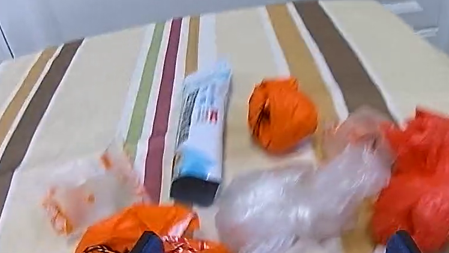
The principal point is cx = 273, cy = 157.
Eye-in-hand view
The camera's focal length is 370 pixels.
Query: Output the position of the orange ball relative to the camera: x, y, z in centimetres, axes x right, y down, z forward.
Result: 0.3, -1.7, 20.7
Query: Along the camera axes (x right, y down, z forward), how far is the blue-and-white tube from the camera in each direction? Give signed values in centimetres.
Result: -4.3, -0.5, 20.9
